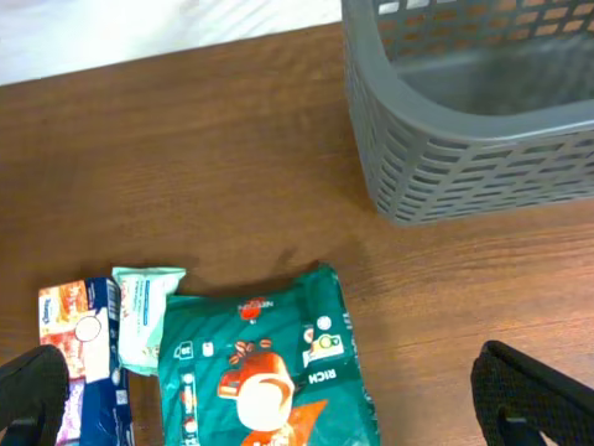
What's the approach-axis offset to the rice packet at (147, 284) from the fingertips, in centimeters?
30.0
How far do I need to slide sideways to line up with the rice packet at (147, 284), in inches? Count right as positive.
-5.8
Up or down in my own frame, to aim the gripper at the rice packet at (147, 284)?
down
